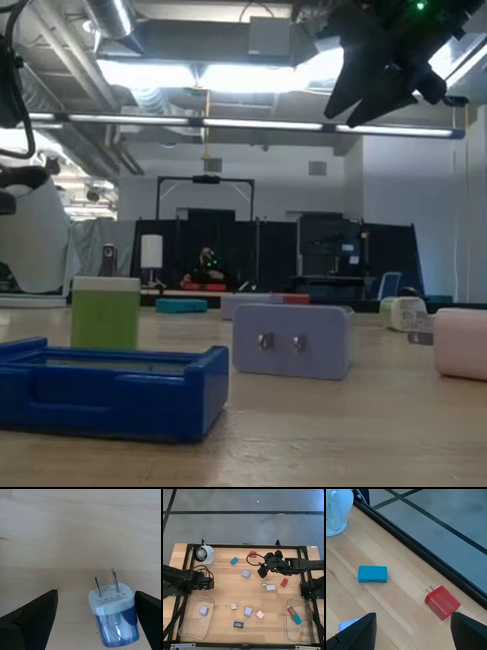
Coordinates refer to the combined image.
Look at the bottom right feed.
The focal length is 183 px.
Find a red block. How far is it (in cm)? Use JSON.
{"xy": [442, 601], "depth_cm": 35.9}
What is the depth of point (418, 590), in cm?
40.0
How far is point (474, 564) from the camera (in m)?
1.652
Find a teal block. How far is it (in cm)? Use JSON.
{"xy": [372, 573], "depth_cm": 39.8}
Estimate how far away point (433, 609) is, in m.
0.371
